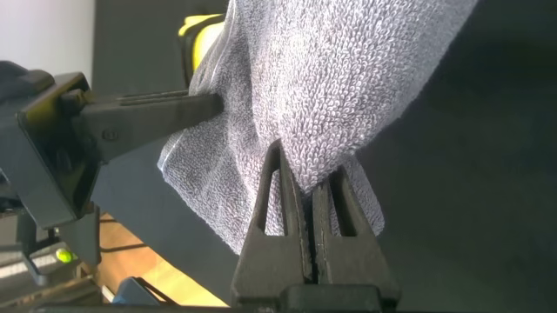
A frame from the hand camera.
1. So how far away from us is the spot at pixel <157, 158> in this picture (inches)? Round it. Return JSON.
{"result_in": 21}
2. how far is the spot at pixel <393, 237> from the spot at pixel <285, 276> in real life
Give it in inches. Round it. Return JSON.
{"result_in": 10}
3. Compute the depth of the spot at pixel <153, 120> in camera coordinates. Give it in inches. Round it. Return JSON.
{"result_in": 6}
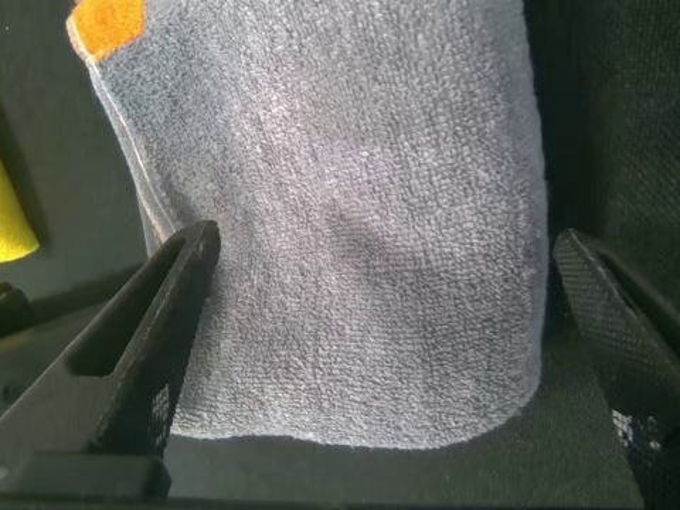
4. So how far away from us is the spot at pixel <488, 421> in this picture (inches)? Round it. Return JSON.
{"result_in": 6}
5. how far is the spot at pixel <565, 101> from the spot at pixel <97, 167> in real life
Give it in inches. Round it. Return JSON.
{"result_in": 9}
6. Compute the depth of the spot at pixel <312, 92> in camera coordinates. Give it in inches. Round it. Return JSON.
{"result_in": 5}
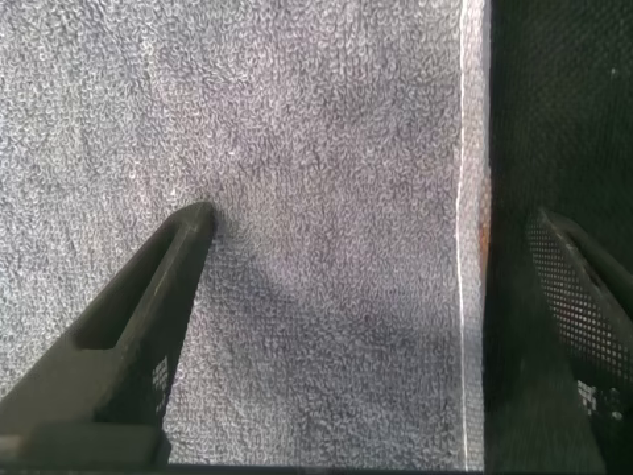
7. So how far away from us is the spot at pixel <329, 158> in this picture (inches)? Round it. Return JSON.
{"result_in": 5}
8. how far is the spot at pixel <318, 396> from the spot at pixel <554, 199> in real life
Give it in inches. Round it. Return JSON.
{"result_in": 4}
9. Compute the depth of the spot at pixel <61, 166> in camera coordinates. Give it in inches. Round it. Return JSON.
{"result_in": 5}
